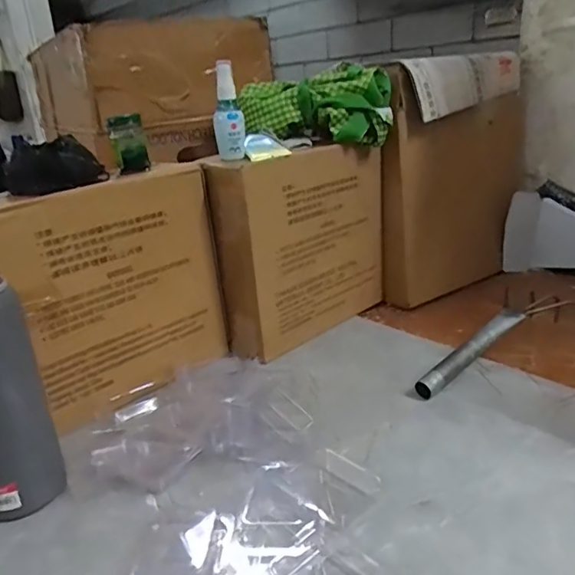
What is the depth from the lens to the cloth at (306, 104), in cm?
80.6
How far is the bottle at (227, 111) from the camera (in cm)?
70.2
